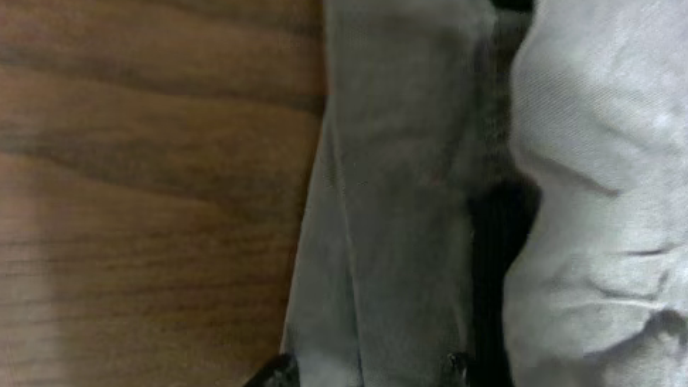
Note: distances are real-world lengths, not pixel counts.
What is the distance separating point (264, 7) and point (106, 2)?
27 millimetres

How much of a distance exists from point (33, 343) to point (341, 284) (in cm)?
5.8

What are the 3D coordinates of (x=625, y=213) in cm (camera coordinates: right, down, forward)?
(7.0, 0.5, 11.0)

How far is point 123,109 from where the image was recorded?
0.085 m

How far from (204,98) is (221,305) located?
0.132ft

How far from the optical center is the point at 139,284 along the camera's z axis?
0.089 m

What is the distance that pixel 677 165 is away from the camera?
0.374 feet

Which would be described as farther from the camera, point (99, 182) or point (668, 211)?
point (668, 211)

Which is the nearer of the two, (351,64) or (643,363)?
(351,64)

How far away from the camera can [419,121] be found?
3.75 inches

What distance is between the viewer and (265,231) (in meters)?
0.093

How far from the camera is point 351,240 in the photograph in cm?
9.4

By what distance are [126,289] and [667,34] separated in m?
0.135

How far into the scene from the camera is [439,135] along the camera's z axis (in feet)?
0.315

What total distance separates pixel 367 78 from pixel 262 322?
0.177 feet

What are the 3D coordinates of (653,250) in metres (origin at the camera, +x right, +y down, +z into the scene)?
(0.080, 0.015, 0.113)

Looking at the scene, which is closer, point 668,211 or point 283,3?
point 283,3

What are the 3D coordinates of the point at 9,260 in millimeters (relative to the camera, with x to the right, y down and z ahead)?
(-59, 12, 84)

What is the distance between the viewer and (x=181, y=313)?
0.091 metres

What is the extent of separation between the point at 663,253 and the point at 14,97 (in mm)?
147

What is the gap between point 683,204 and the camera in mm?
115
